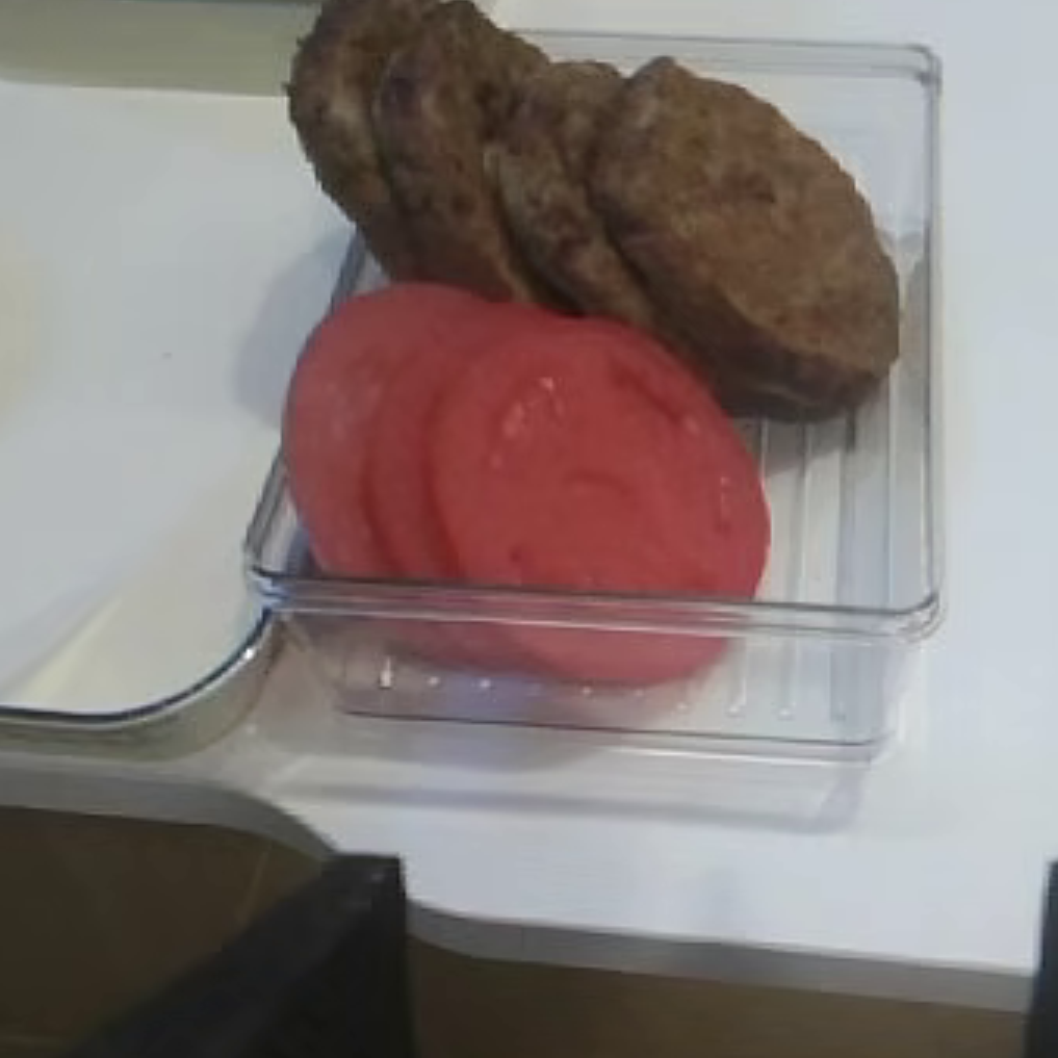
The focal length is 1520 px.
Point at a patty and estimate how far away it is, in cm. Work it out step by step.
Position in the image: (744, 232)
Endpoints: (630, 82), (866, 392)
Span in pixels = √((866 − 630)² + (392 − 82)²) = 390 px
True span ≈ 9.4 cm
Depth = focal length × true span ÷ span in pixels = 1520 × 9.4 ÷ 390 = 36.6 cm
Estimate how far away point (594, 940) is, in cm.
30.2
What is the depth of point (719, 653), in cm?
31.1
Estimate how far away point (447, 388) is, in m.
0.315
